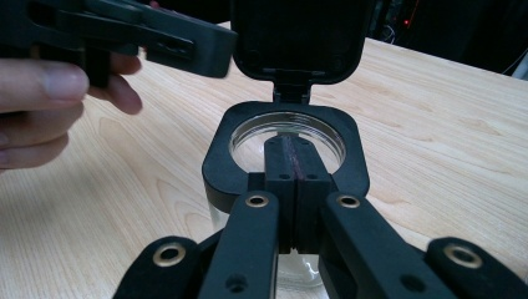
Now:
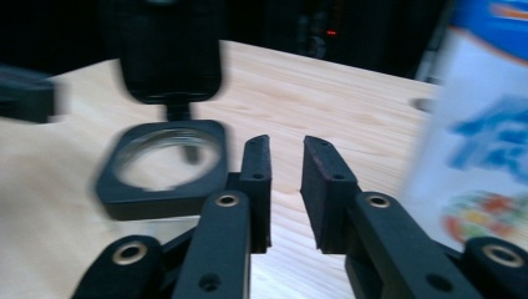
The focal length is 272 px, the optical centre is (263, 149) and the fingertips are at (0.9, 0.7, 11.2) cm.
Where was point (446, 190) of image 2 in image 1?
out of view
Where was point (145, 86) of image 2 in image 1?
[259, 59]
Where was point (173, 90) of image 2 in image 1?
[295, 67]
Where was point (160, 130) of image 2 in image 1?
[273, 111]
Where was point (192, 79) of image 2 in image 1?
[318, 56]
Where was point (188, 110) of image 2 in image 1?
[308, 93]
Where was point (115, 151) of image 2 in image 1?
[228, 129]
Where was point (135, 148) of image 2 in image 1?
[247, 129]
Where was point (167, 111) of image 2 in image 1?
[276, 91]
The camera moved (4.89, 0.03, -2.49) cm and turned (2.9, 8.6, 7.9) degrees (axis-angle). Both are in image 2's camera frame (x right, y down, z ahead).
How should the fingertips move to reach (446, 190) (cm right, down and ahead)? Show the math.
Same point in image 1: out of view, so can't triangulate
Depth ≈ 15.9 cm
Right of the camera = (x − centre x) × depth / focal length = (446 − 263) × 15.9 / 272 = 10.7 cm
Down from the camera = (y − centre y) × depth / focal length = (190 − 149) × 15.9 / 272 = 2.4 cm
Offset = (right, down, depth) − fingertips = (10.7, 2.4, 15.9) − (0.9, 0.7, 11.2) = (9.8, 1.7, 4.7) cm
Between the fingers? no
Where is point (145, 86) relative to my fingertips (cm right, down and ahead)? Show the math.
Same point in image 1: (259, 59)
Lens distortion: small
Corrected for the turn = (259, 59) rotated by (-2.9, -8.6, -7.9) degrees = (207, 77)
Disparity in x = 207 − 145 = 62 px
Pixels from centre = 207 − 263 = -56 px
Depth = (focal length × move right − pixels from centre × move ahead) / disparity = (272 × 4.89 − (-56) × (-2.49)) / 62 = (1330.08 − 139.44) / 62 = 1190.64 / 62 = 19.2 cm
Right of the camera = (x − centre x) × depth / focal length = (145 − 263) × 19.2 / 272 = -8.3 cm
Down from the camera = (y − centre y) × depth / focal length = (86 − 149) × 19.2 / 272 = -4.4 cm
Offset = (right, down, depth) − fingertips = (-8.3, -4.4, 19.2) − (0.9, 0.7, 11.2) = (-9.2, -5.1, 8.0) cm
Between the fingers? no
